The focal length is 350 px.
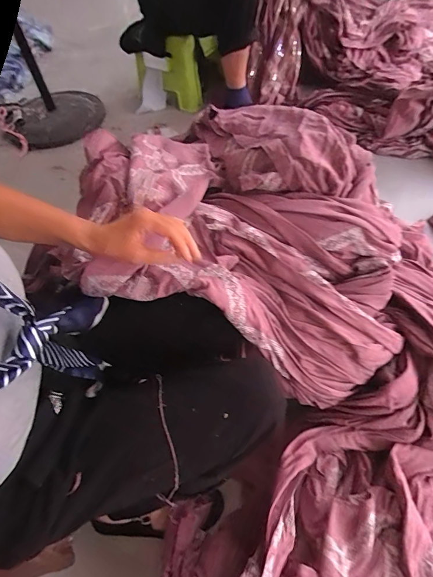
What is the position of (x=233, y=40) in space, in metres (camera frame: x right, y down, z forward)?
(0.058, -0.831, 1.162)

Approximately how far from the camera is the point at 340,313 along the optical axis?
0.55m

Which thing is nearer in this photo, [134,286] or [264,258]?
[134,286]

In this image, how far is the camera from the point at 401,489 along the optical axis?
549 millimetres

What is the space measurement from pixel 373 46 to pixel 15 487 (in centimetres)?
164.8

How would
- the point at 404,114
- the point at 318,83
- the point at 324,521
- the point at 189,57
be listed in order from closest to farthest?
the point at 324,521, the point at 404,114, the point at 189,57, the point at 318,83

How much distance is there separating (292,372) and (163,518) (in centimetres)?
34.1

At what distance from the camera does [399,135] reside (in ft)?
3.73

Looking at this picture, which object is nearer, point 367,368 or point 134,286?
point 134,286

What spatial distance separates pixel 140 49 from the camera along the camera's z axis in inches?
51.87

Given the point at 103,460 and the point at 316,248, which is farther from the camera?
the point at 316,248

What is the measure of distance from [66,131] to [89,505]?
4.458ft

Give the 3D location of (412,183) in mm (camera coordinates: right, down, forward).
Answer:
(628, -338, 1113)

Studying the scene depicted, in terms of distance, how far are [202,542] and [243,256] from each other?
1.630ft

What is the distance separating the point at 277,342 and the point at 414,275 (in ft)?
1.04

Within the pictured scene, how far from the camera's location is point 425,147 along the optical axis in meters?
1.12

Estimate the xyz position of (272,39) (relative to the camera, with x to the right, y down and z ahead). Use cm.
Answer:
(19.9, -87.8, 122.3)

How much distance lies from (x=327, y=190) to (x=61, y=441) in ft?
1.78

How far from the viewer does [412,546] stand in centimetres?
50.9

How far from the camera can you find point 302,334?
546mm

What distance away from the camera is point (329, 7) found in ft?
3.92

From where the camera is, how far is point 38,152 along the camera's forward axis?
51.69 inches

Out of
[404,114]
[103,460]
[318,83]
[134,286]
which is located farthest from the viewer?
[318,83]
